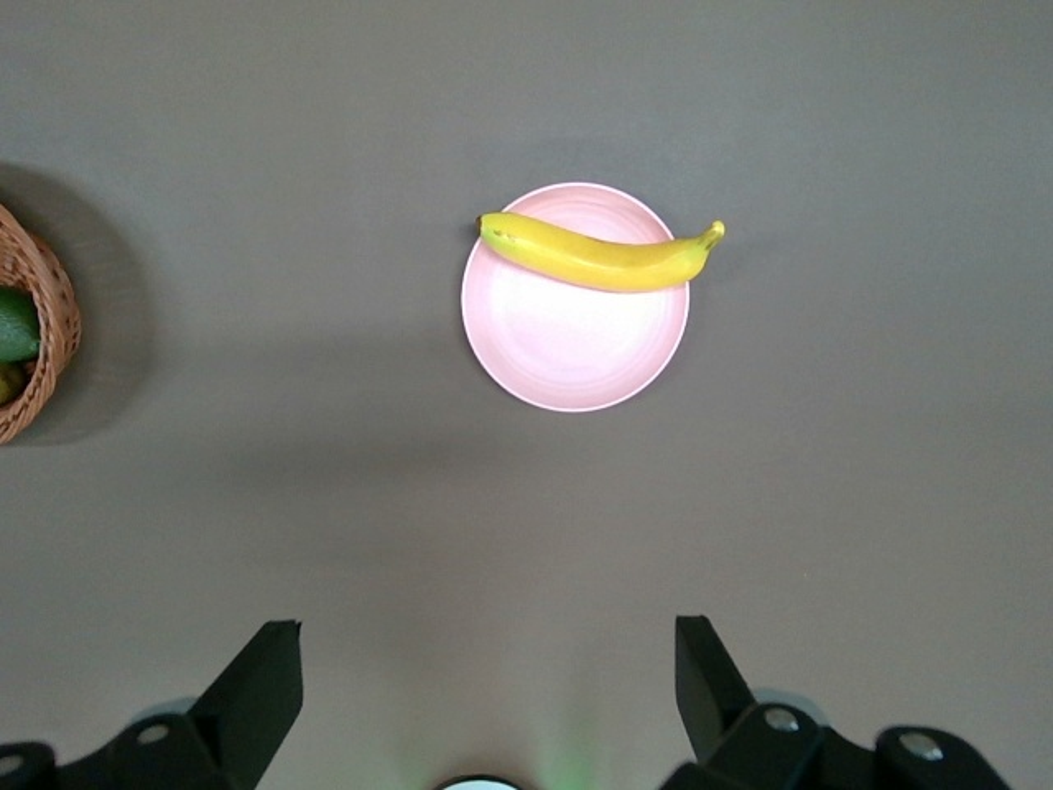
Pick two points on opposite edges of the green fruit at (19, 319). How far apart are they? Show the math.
True span ≈ 5.7 cm
Edges: (19, 290), (19, 361)
Apparent span = 361 - 290 = 71 px
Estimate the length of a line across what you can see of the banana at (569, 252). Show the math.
True span ≈ 17.2 cm
Edges: (493, 249), (707, 258)
Apparent span = √((707 - 493)² + (258 - 249)²) = 214 px
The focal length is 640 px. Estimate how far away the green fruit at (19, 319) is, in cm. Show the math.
Depth = focal length · true span / apparent span = 640 · 5.7 / 71 = 51.4 cm
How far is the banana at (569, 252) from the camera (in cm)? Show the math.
Depth = focal length · true span / apparent span = 640 · 17.2 / 214 = 51.4 cm
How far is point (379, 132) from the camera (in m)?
0.539
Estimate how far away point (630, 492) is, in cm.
61.7
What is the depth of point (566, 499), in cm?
61.8
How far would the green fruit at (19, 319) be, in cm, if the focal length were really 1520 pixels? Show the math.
Depth = focal length · true span / apparent span = 1520 · 5.7 / 71 = 122.0 cm
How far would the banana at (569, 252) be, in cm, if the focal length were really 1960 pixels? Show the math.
Depth = focal length · true span / apparent span = 1960 · 17.2 / 214 = 157.5 cm
